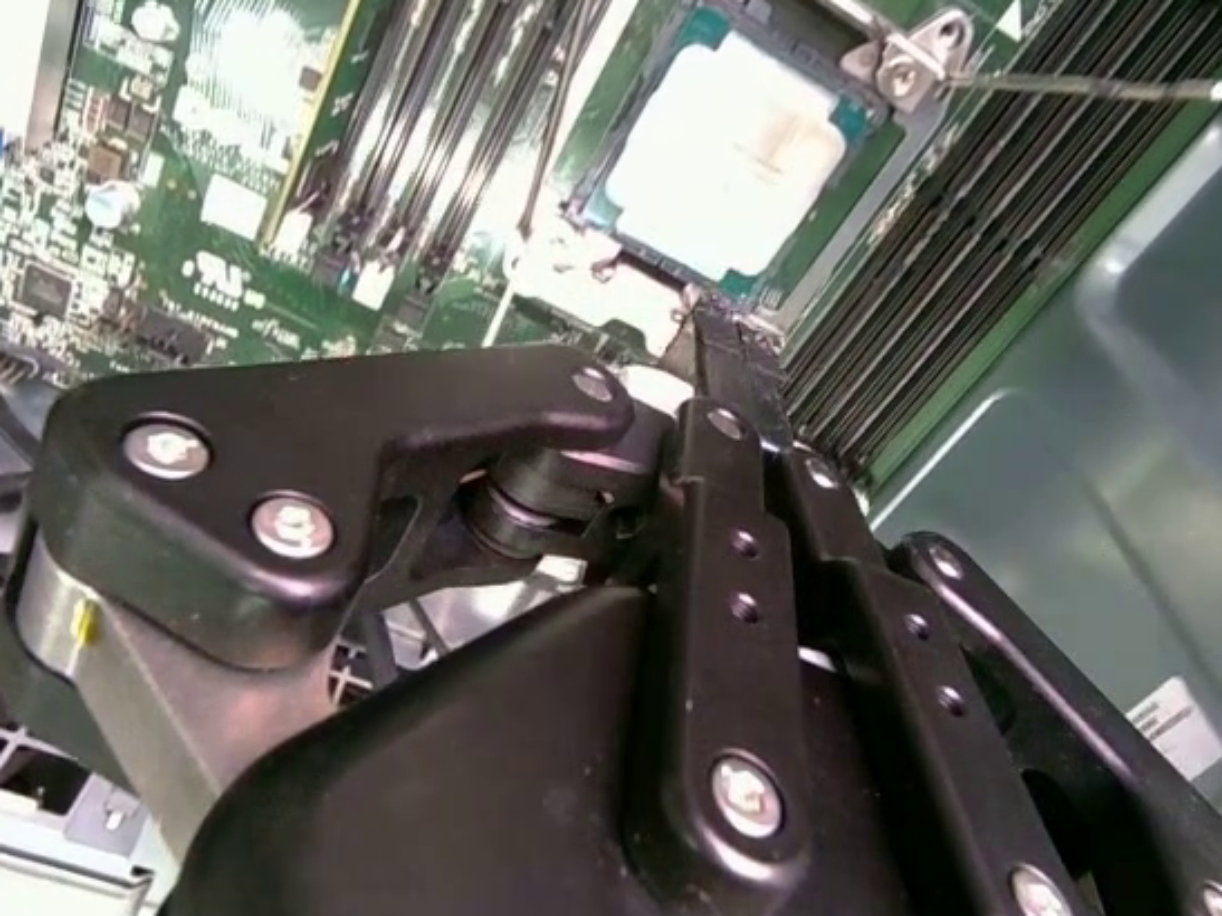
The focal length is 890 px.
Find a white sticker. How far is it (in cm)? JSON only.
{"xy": [1169, 716], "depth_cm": 14.9}
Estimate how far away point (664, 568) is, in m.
0.090
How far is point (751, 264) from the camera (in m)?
0.209
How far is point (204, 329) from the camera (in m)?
0.228
